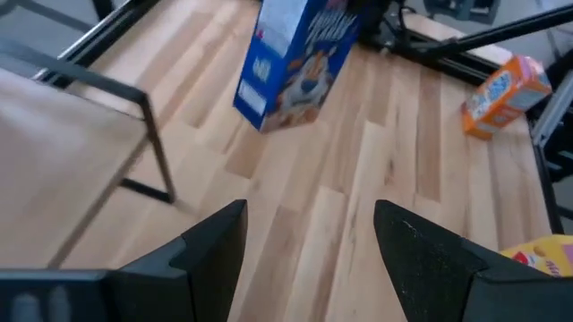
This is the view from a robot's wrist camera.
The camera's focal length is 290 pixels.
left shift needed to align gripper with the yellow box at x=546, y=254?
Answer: no
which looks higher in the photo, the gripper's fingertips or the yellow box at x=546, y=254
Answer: the gripper's fingertips
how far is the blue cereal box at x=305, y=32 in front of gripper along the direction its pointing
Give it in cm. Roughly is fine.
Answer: approx. 11 centimeters
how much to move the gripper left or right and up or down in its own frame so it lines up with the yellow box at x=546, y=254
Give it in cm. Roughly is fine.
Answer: right 25 centimeters, down 13 centimeters
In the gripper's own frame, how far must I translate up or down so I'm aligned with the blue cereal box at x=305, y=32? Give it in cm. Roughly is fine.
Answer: up 7 centimeters
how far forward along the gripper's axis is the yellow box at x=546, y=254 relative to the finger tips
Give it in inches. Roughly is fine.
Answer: approx. 6 inches
